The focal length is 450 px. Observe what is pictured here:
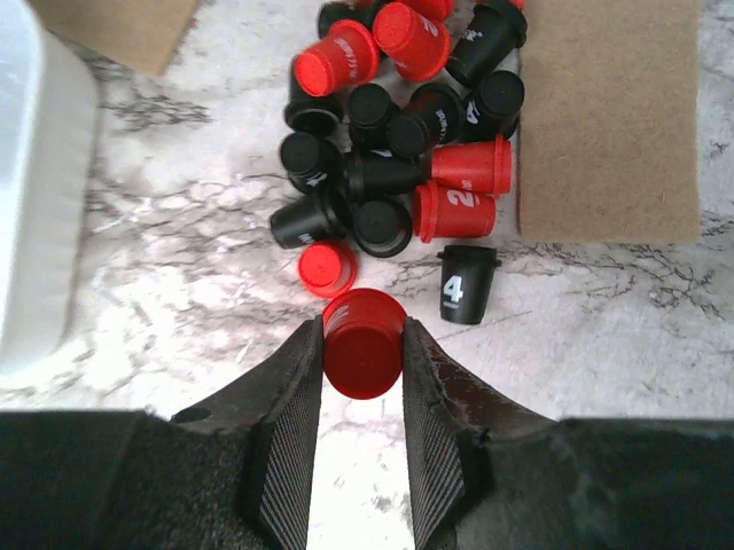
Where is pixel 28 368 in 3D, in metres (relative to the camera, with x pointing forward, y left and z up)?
(0.285, 0.219, -0.058)

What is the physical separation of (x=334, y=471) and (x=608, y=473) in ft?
0.909

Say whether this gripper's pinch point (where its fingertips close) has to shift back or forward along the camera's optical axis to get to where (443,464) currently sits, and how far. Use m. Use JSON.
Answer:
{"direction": "back", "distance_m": 0.087}

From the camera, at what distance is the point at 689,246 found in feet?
0.860

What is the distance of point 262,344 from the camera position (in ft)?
0.958

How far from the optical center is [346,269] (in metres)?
0.252

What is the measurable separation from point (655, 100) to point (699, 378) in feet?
0.540

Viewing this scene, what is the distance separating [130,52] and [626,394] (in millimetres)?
392

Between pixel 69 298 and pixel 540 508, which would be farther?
pixel 69 298

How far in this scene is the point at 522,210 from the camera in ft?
0.878

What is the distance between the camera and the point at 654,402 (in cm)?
26.2

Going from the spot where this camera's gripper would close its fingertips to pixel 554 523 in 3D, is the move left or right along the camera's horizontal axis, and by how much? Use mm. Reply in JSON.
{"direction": "right", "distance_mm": 20}

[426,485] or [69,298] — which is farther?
[69,298]

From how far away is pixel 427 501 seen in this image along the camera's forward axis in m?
0.078

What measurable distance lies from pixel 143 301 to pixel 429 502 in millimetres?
281

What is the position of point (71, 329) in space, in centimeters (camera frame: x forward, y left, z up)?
(30.9, 20.6, -3.6)

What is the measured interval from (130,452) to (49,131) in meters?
0.299

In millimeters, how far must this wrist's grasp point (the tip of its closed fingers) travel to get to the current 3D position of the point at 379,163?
135

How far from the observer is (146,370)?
30.1 cm

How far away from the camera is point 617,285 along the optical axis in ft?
0.874

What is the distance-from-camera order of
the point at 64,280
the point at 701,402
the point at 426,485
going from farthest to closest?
the point at 64,280
the point at 701,402
the point at 426,485

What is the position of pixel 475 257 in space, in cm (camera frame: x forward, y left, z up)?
(24.6, -5.8, 1.1)

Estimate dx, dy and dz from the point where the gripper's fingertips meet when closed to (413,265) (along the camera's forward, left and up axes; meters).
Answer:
(0.134, -0.033, 0.026)

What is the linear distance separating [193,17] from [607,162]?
287 millimetres

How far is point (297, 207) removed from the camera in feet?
0.864

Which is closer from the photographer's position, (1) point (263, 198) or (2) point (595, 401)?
(2) point (595, 401)

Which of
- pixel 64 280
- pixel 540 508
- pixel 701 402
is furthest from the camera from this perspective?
pixel 64 280
